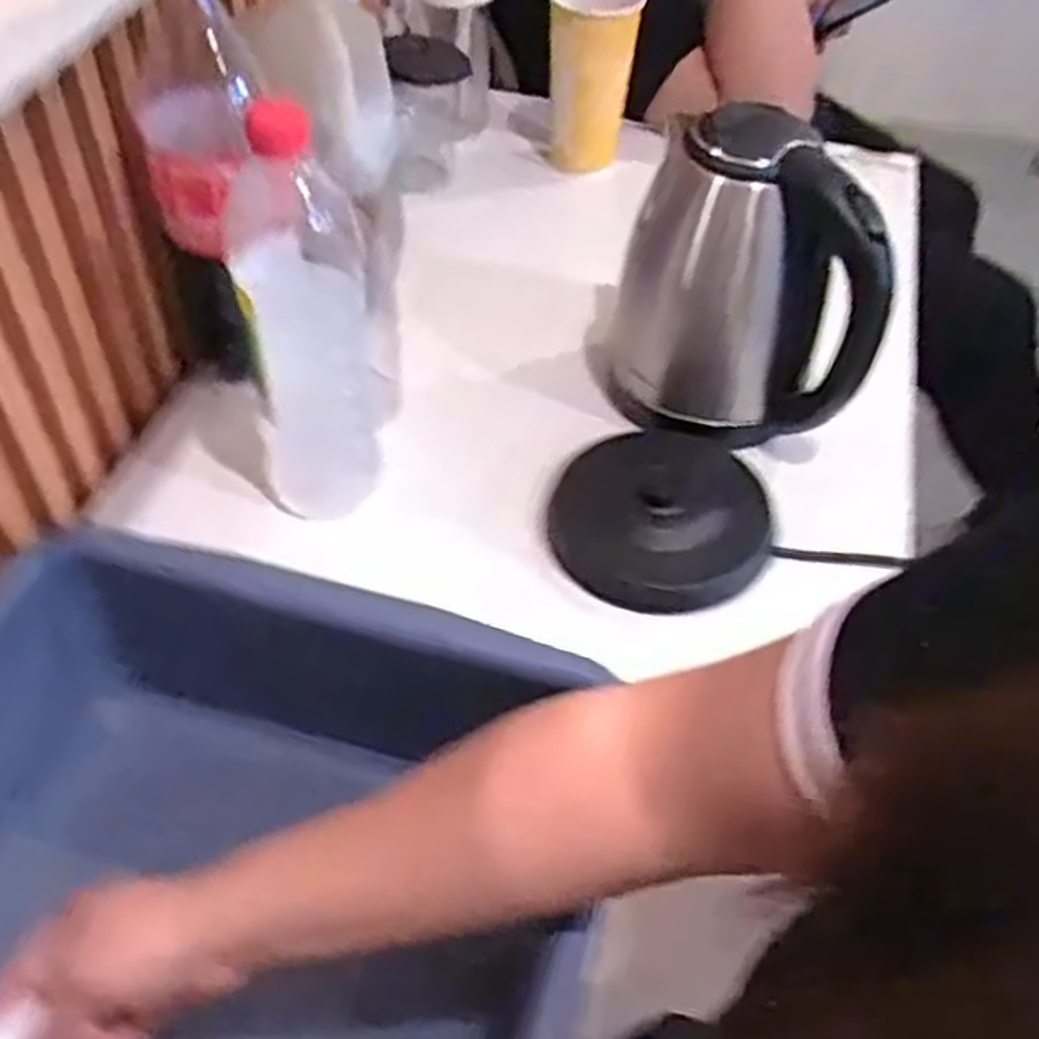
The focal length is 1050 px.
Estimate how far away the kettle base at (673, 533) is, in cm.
73.0
